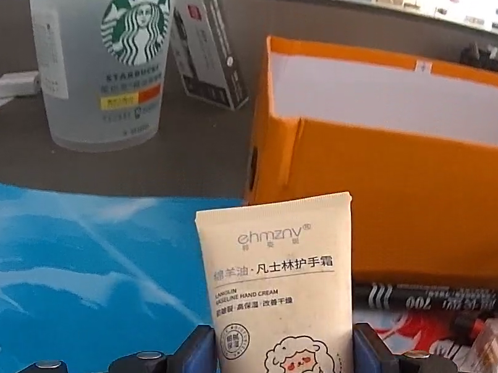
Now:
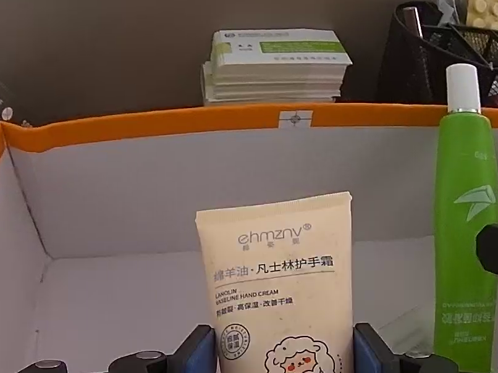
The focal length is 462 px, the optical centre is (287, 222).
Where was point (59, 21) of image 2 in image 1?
[258, 25]
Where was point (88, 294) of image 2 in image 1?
hidden
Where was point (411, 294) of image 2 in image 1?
hidden
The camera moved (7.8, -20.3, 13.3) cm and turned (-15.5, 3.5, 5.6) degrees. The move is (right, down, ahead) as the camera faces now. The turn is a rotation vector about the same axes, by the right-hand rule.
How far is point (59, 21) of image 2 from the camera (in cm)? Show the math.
In image 1: (258, 25)
Lens distortion: too large to triangulate
Depth by eye ≈ 28.9 cm
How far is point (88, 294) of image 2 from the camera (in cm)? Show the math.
In image 1: hidden, so can't triangulate
Depth by eye ≈ 24.3 cm
